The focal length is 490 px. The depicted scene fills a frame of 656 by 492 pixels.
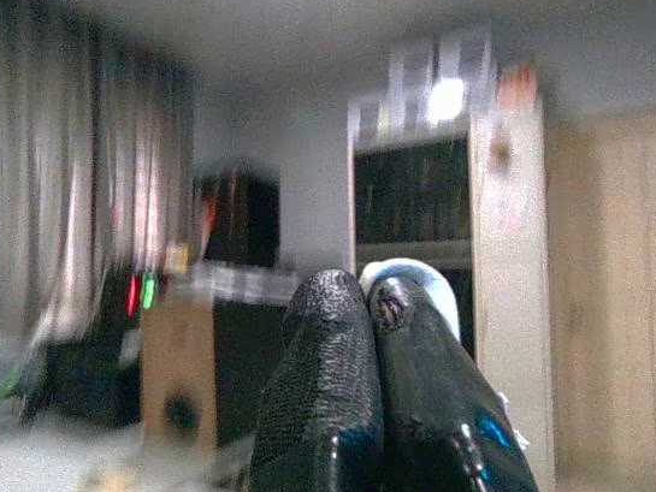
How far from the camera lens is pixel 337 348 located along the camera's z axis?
6.9 cm

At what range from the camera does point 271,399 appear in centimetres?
6.6

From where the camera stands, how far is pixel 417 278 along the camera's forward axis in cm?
9.5

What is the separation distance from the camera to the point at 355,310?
80 mm

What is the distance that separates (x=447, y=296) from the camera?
0.320ft

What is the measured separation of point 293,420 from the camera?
0.061m

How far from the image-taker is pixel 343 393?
0.202 feet

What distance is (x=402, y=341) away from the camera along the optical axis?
0.242ft

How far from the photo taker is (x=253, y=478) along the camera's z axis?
0.196 ft
